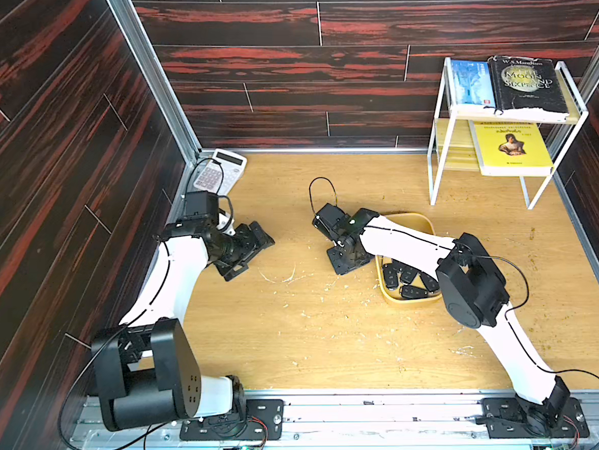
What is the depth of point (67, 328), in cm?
72.6
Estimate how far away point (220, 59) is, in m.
0.994
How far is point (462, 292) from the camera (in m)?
0.563
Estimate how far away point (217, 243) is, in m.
0.661
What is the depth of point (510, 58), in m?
0.947
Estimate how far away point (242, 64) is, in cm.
100.2
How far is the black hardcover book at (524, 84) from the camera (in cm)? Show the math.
Actual size ≈ 16.0 cm
Opposite edges: (490, 84), (559, 83)
Size in pixels = √((559 - 490)² + (84 - 83)²) = 69 px
Focal length ≈ 370 px
Depth = focal length · actual size / size in pixels = 370 · 16.0 / 69 = 85.8 cm
